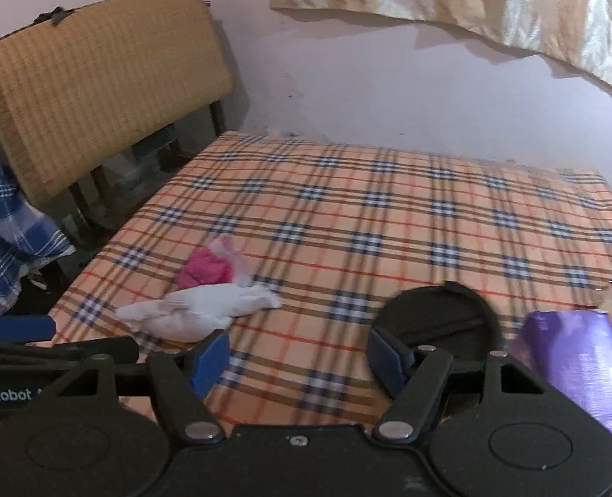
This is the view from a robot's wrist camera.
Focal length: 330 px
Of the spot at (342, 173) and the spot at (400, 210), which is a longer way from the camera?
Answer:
the spot at (342, 173)
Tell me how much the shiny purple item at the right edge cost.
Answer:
The photo can't show what the purple item cost, so I can't tell.
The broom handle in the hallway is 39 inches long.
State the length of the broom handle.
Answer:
39 inches
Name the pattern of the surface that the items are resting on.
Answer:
The items are resting on a surface with a plaid pattern.
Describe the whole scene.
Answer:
A black gripper with blue pads reaches over a plaid-covered surface holding a white bundle, a bright pink item, a round black object and a shiny purple item. Behind it are a pale wall and the bottom of a light curtain, with a woven tan panel and some blue checked fabric on the left.
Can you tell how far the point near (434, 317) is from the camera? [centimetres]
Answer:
about 17.4 cm
